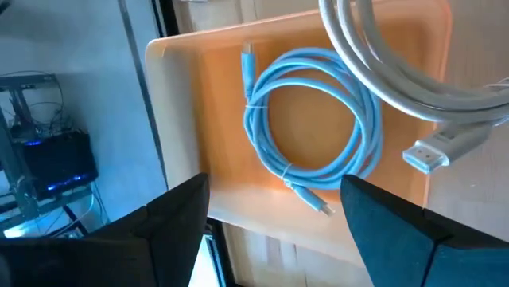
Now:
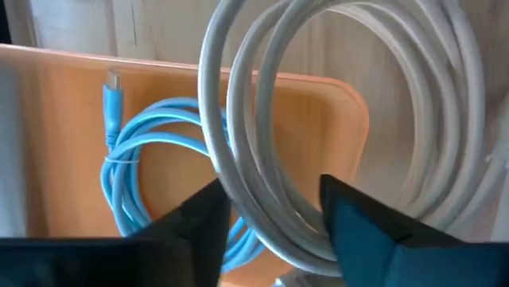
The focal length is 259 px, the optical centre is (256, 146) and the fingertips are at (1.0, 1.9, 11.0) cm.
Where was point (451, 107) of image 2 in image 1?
out of view
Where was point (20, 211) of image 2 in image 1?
[194, 150]
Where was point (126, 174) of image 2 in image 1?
[260, 118]
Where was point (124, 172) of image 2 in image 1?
[259, 116]
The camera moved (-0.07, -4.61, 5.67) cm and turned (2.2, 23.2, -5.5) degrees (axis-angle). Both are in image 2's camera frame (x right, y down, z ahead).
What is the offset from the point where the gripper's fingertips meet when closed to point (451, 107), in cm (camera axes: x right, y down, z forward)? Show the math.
Match in image 1: out of view, so can't triangulate
Depth ≈ 12.9 cm
Right of the camera ≈ 9.9 cm
Down from the camera ≈ -2.0 cm
From the fingertips = (right, down, depth) − fingertips = (9.9, -2.0, 12.9) − (1.0, 1.9, 11.0) = (8.9, -3.9, 1.9) cm
Between the fingers? no
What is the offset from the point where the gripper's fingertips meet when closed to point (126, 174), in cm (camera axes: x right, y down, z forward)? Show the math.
Match in image 1: (260, 118)
Lens distortion: small
With the camera's turn undone = (260, 118) rotated by (-2.2, -23.2, 5.5) degrees = (153, 122)
Disparity in y = 122 − 174 = -52 px
Pixels from centre = 122 − 146 = -24 px
Depth = (focal length × move down − pixels from centre × move ahead) / disparity = (259 × (-4.61) − (-24) × 5.67) / (-52) = (-1193.99 − (-136.08)) / (-52) = -1057.91 / (-52) = 20.3 cm
Right of the camera = (x − centre x) × depth / focal length = (126 − 256) × 20.3 / 259 = -10.2 cm
Down from the camera = (y − centre y) × depth / focal length = (174 − 146) × 20.3 / 259 = 2.2 cm
From the fingertips = (right, down, depth) − fingertips = (-10.2, 2.2, 20.3) − (1.0, 1.9, 11.0) = (-11.2, 0.3, 9.3) cm
Between the fingers? no
